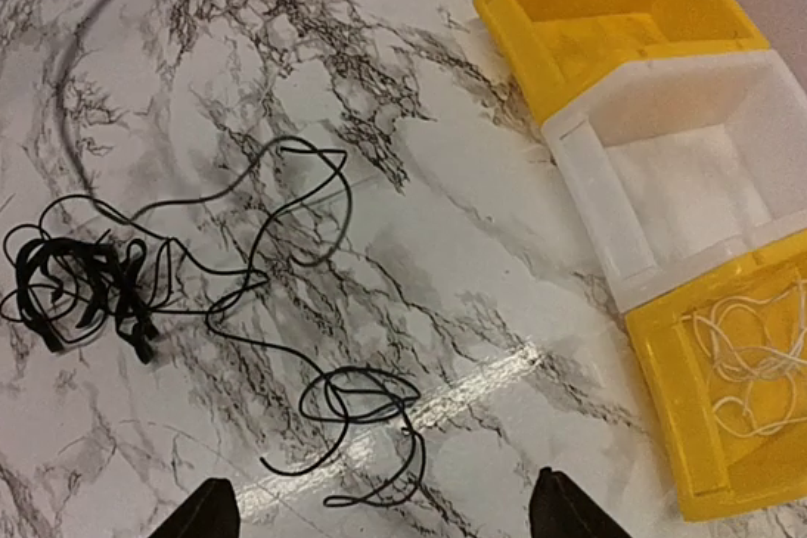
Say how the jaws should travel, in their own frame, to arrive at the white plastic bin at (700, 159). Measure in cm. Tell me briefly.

Roughly 22.6 cm right, 0.9 cm up and 24.3 cm forward.

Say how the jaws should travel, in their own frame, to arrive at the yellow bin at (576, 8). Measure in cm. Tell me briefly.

Roughly 15.3 cm right, 10.4 cm up and 33.4 cm forward.

